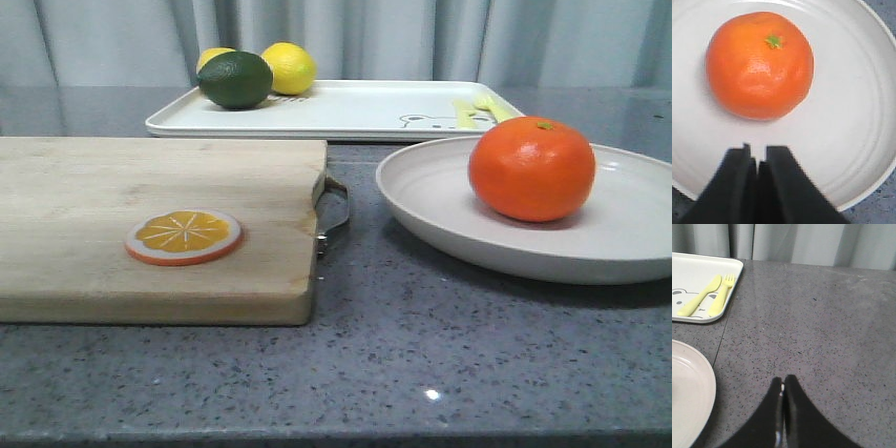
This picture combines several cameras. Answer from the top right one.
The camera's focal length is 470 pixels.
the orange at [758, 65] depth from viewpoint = 29.0 cm
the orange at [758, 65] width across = 6.9 cm
